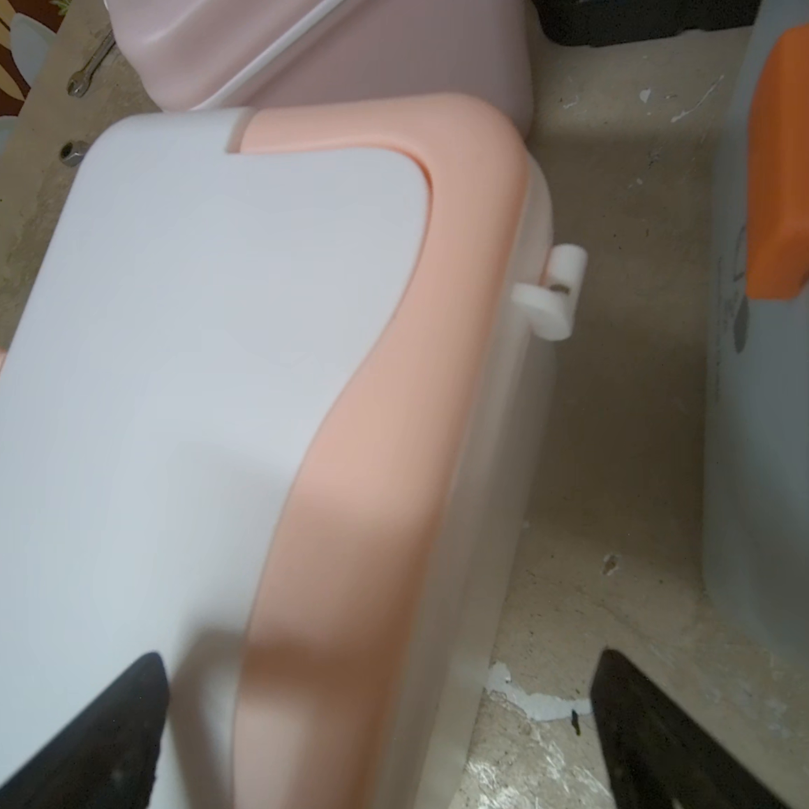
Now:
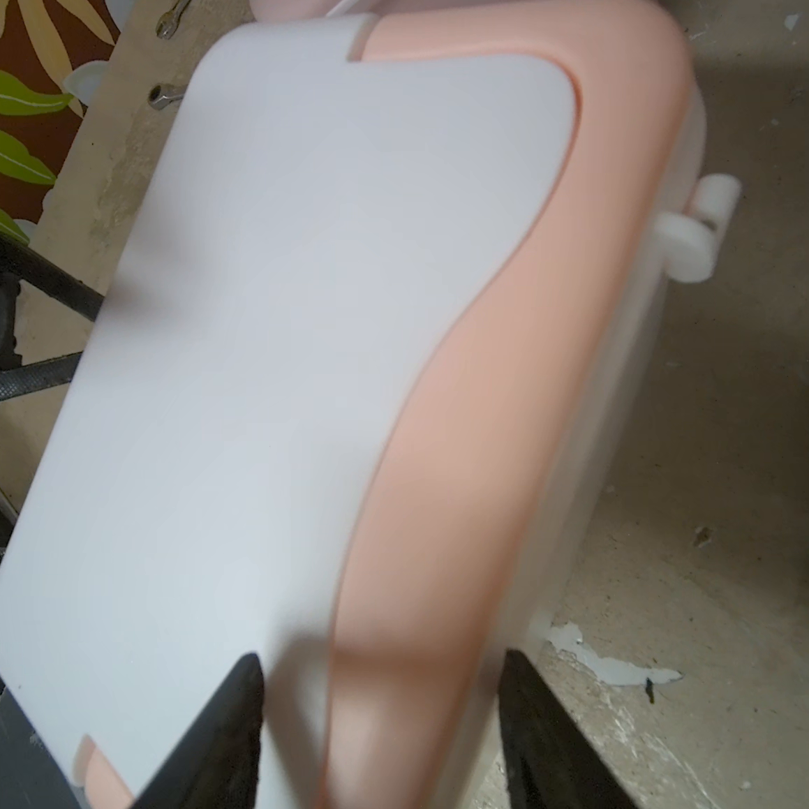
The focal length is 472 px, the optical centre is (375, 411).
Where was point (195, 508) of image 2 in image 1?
[79, 604]
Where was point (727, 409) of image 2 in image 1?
[621, 441]
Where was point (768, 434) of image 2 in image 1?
[657, 463]
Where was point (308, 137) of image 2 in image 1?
[189, 219]
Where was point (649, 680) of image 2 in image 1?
[574, 711]
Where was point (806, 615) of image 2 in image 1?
[704, 631]
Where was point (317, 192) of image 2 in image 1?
[197, 273]
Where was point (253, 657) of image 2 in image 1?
moved
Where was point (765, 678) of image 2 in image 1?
[675, 696]
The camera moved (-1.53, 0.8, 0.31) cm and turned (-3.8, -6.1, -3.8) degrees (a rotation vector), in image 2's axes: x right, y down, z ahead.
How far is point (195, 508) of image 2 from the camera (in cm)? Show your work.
Same point in image 1: (79, 604)
Lens distortion: small, but non-square pixels can throw off triangulation
Depth ≈ 11.9 cm
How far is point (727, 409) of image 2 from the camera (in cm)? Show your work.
Same point in image 1: (621, 441)
Lens distortion: small
With the camera's turn undone = (621, 441) rotated by (3.8, 6.1, 3.8) degrees = (686, 430)
Parallax in x = 686 - 727 = -41 px
Pixels from centre = 686 - 375 = 311 px
Depth = (focal length · move right - pixels from centre · move ahead) / parallax = (472 · (-1.53) - 311 · 0.31) / (-41) = (-722.16 - 96.41) / (-41) = -818.57 / (-41) = 20.0 cm
